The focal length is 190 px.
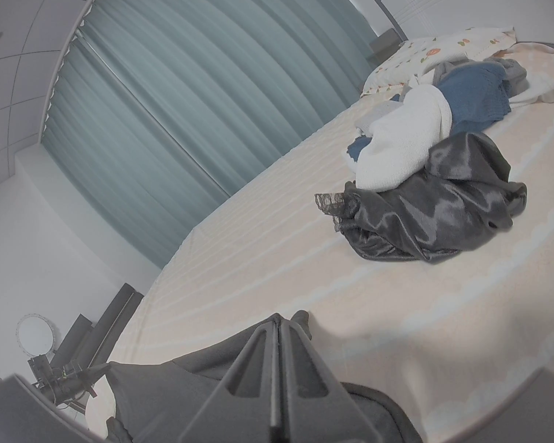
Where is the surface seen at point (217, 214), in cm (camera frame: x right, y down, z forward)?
(-37.3, -4.2, 116.3)

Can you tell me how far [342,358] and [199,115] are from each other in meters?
1.587

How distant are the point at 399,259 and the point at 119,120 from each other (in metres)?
2.116

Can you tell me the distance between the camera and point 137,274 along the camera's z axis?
2.005 m

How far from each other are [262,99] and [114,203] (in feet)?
6.371

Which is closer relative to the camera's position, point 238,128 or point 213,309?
point 213,309

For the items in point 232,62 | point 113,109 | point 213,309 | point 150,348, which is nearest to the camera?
point 213,309

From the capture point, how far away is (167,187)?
160.3 centimetres

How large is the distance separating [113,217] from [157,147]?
1.203 m

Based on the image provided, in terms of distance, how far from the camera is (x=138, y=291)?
194.8cm

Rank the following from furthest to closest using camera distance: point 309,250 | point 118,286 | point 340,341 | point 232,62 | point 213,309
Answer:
point 118,286, point 232,62, point 213,309, point 309,250, point 340,341

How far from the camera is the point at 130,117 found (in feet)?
4.142

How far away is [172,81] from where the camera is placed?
44.28 inches

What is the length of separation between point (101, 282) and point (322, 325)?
103.96 inches

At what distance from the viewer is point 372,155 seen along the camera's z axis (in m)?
0.225

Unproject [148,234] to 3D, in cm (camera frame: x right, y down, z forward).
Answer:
(-148.9, 14.4, 195.0)

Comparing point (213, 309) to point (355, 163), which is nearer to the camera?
point (355, 163)

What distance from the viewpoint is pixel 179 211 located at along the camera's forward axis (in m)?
1.742

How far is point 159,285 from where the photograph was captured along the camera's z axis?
0.870m

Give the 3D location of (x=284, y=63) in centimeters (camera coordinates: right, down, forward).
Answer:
(5.5, -106.3, 106.4)

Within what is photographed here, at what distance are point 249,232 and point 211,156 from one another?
1.147 m

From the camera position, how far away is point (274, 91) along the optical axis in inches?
45.93

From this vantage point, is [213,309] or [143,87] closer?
[213,309]
